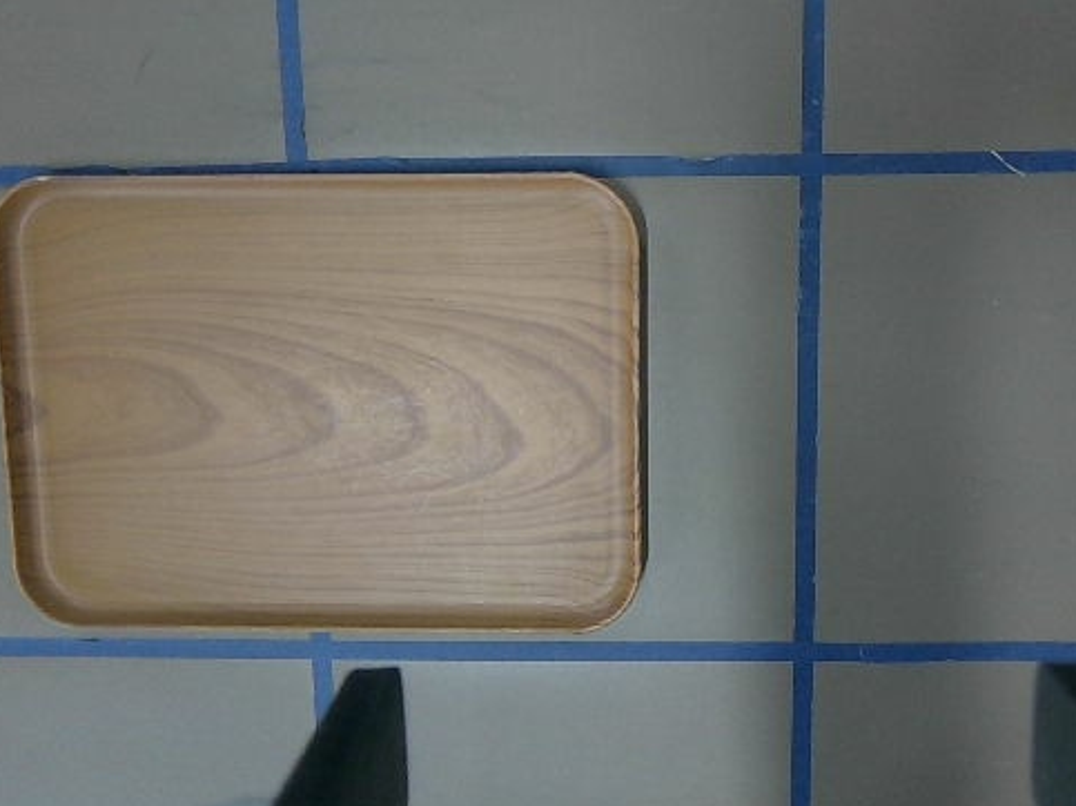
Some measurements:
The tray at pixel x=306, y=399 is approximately 31.0cm in width.
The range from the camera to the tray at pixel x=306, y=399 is 50.5cm.
